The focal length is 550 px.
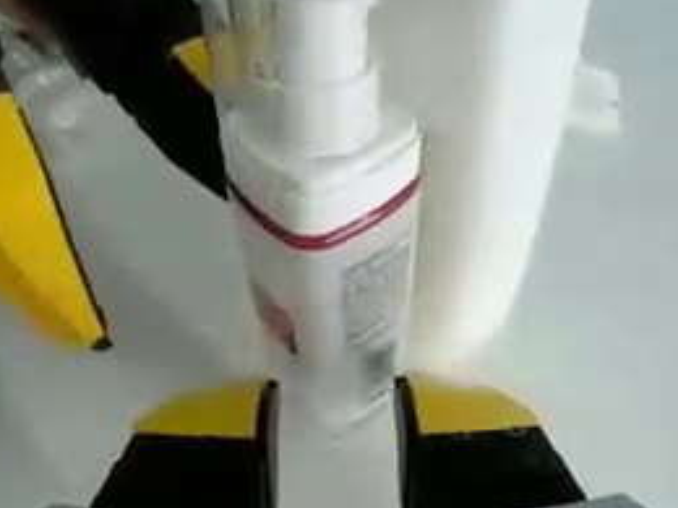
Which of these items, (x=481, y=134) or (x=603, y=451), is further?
(x=603, y=451)

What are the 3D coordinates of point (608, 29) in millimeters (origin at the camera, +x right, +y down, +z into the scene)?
(176, -137, 305)

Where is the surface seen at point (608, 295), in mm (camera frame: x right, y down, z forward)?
(90, 17, 172)

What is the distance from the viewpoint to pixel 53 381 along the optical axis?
15.7 centimetres

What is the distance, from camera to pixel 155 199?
215mm

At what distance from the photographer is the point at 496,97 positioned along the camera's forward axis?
8.7 centimetres

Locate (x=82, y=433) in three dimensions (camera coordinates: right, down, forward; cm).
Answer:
(-7.4, 5.7, 14.6)

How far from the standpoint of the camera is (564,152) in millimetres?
222

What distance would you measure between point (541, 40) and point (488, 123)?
0.02 metres

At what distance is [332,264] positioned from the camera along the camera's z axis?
0.09 metres

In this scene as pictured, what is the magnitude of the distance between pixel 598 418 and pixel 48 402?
0.534 ft

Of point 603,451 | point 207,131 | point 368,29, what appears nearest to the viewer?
point 368,29

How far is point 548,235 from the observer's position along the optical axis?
0.19 m

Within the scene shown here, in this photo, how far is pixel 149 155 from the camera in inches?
9.19

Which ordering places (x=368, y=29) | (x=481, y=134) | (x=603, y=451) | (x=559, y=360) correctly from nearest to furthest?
1. (x=368, y=29)
2. (x=481, y=134)
3. (x=603, y=451)
4. (x=559, y=360)

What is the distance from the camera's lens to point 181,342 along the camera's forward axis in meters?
0.17

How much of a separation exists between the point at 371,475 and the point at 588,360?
0.07 metres

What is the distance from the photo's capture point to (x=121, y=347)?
0.550 feet

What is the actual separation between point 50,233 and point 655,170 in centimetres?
22.7

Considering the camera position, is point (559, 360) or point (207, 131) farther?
point (559, 360)

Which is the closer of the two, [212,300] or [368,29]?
[368,29]

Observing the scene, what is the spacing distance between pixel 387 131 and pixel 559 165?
6.35 inches
